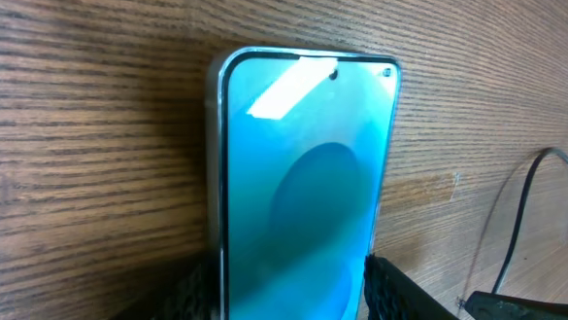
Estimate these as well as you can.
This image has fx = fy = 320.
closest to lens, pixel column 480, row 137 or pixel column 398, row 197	pixel column 398, row 197
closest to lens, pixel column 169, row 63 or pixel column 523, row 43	pixel column 169, row 63
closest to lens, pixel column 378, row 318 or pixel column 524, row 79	pixel column 378, row 318
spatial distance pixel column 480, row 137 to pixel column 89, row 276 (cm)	18.9
